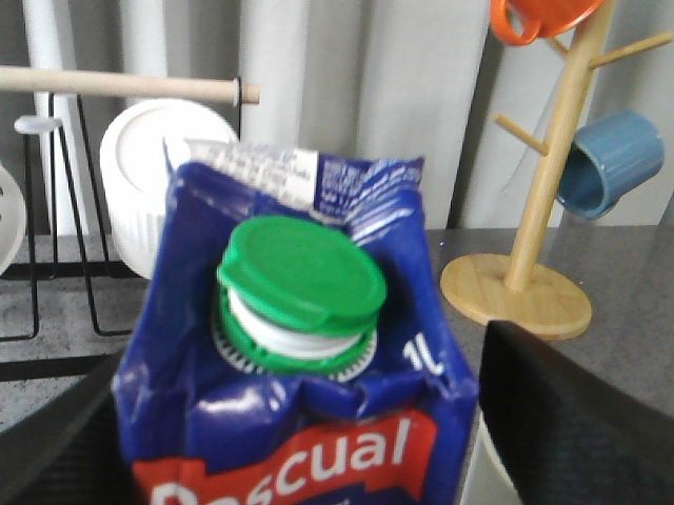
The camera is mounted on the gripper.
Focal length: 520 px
Prompt: I need the approach-axis distance from the fingertips to the cup at (616, 153). In mm, please.
Response: 310 millimetres

Prompt: do i go right to grab the cup at (616, 153)? Reply YES or NO.
Response: YES

